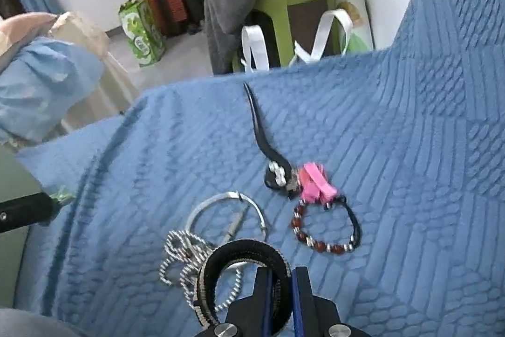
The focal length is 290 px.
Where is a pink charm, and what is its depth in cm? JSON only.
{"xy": [315, 188], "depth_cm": 22.2}
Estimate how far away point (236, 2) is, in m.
0.529
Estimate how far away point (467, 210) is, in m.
0.194
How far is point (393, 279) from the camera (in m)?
0.186
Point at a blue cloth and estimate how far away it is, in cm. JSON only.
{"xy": [48, 76], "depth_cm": 49.4}
